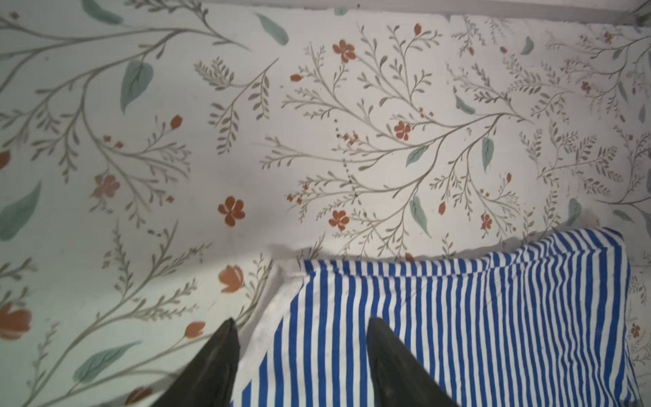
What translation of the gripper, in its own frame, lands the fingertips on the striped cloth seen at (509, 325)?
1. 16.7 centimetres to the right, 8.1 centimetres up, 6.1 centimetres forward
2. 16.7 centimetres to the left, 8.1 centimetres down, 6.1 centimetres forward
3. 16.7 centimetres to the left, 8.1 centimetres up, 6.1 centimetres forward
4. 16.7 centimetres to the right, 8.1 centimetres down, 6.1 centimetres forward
4.
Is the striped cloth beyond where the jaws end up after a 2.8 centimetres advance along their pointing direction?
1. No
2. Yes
2.
